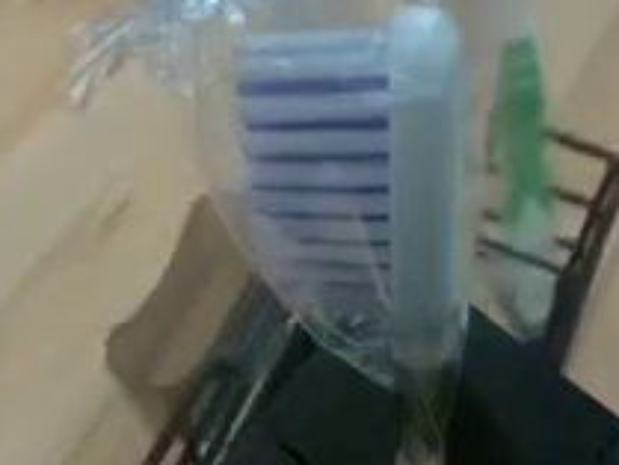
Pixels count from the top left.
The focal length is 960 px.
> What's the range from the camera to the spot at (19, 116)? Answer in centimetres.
38.2
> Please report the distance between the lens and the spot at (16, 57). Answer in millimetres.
399
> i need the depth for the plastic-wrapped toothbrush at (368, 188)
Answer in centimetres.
8.7
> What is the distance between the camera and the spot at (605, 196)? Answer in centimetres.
36.2
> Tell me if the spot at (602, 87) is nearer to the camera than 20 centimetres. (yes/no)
No
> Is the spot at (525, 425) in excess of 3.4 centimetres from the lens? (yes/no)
Yes
